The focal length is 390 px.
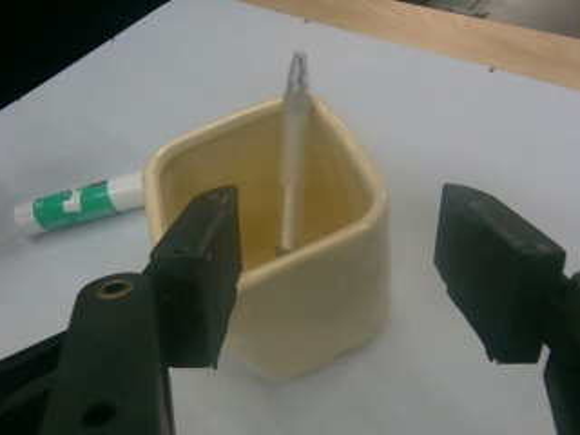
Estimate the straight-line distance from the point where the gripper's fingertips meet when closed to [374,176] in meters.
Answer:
0.036

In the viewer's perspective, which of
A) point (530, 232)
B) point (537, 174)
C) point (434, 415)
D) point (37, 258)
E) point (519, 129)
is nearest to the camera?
point (530, 232)

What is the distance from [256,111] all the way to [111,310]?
120 millimetres

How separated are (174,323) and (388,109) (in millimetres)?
279

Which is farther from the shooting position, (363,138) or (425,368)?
(363,138)

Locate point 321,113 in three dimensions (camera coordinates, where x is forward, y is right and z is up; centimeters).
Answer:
(16.1, 1.3, 4.3)

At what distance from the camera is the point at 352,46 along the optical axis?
37.6 centimetres

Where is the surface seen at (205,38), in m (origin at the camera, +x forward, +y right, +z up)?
(0.435, -0.092, 0.196)

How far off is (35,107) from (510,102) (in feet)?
1.472

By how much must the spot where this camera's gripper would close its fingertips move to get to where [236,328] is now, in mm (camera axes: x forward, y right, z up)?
(27, -33, -30)

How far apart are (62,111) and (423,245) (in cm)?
37.2

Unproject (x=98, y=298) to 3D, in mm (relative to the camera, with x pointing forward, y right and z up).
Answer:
(71, -34, -14)

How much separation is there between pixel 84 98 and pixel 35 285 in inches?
8.48

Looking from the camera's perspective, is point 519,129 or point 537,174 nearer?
point 537,174

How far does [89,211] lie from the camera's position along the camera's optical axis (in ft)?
0.949

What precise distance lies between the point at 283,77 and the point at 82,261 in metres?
0.230

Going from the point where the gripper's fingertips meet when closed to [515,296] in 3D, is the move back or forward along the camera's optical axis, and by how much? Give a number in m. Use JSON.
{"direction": "back", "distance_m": 0.037}

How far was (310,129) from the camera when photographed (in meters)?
0.172

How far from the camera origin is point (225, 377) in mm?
216

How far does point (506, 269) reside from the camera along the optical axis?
0.076 metres

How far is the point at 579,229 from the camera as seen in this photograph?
22.3 cm

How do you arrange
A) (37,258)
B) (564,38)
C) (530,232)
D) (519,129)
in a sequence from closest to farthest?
(530,232)
(519,129)
(37,258)
(564,38)

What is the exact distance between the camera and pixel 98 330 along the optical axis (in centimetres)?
6.4

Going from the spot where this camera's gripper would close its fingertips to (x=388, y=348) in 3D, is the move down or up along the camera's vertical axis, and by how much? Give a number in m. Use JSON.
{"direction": "down", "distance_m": 0.062}

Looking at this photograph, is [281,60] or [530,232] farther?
[281,60]

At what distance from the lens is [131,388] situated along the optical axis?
2.09 inches

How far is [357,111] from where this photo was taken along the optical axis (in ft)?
1.049
